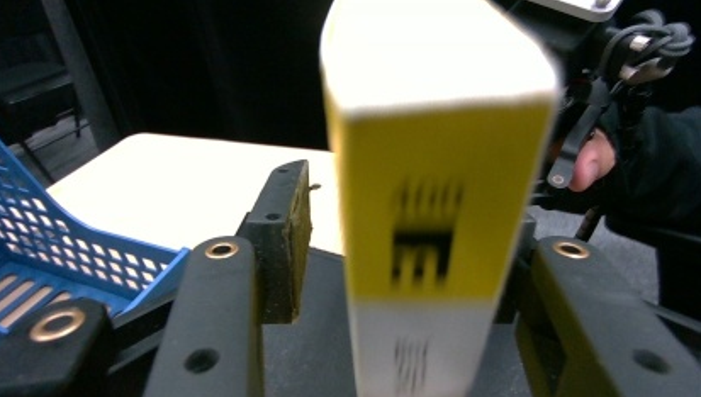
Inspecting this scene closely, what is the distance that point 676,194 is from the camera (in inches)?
11.82

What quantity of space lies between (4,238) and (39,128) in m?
2.016

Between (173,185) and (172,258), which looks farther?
(173,185)

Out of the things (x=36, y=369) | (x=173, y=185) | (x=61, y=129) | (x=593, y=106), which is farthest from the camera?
(x=61, y=129)

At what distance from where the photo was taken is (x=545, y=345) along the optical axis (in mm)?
74

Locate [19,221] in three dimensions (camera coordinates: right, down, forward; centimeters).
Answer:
(-28.2, 2.0, 30.9)

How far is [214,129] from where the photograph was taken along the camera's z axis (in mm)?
1448

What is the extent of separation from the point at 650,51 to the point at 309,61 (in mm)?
1068

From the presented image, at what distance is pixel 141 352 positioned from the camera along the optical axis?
0.063 metres

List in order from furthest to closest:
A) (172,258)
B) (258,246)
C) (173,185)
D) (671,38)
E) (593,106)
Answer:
1. (173,185)
2. (172,258)
3. (593,106)
4. (671,38)
5. (258,246)

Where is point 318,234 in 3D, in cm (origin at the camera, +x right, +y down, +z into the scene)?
(-3.5, 3.9, 39.8)

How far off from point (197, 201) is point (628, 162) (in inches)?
17.07

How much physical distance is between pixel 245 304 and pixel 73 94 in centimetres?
219.1

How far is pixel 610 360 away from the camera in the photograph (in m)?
0.050

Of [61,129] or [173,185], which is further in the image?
[61,129]

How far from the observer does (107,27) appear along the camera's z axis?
1.219 meters

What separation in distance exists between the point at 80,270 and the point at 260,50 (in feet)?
3.316

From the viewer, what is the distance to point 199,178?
19.36 inches

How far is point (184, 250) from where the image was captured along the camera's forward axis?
24.7cm

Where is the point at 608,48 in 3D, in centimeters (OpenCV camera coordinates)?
(12.2, -7.1, 17.4)

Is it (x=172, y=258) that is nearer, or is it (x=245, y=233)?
(x=245, y=233)

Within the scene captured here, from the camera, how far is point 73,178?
50.2cm

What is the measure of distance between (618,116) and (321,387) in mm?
261
